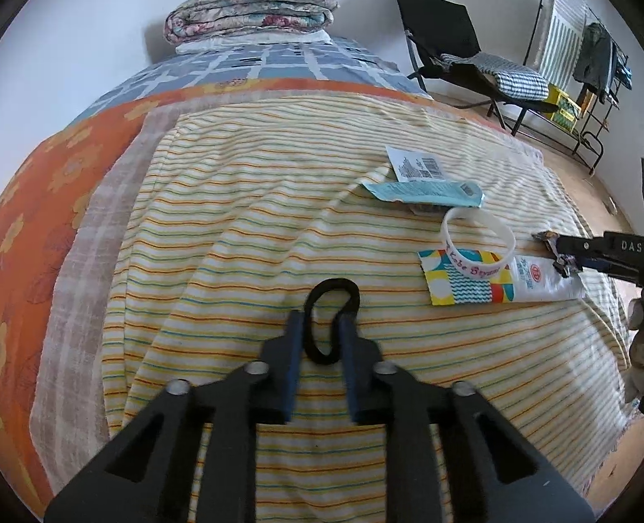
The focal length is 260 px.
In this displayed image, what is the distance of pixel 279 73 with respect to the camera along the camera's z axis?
0.46 metres

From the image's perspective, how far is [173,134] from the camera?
0.20 m

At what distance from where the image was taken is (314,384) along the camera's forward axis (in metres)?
0.11

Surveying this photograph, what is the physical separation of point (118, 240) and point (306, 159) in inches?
6.30

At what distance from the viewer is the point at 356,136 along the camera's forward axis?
229 millimetres

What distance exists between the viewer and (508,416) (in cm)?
10.1

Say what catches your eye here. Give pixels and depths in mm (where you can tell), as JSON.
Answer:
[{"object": "striped blanket", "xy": [234, 240], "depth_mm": 145}, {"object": "black hair tie", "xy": [332, 320]}]

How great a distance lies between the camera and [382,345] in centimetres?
12.3

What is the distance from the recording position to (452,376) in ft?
0.38

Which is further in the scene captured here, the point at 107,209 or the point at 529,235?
the point at 529,235

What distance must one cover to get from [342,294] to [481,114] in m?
1.97

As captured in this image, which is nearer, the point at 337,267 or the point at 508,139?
the point at 337,267

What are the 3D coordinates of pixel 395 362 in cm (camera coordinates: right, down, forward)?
(3.7, 5.1, 11.9)

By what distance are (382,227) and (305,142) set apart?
11.0 cm

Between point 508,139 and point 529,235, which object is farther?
point 508,139

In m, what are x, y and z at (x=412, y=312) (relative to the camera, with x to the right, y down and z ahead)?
(0.050, 0.028, 0.135)

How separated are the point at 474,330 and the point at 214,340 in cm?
14.5

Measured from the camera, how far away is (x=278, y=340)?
9.1 cm
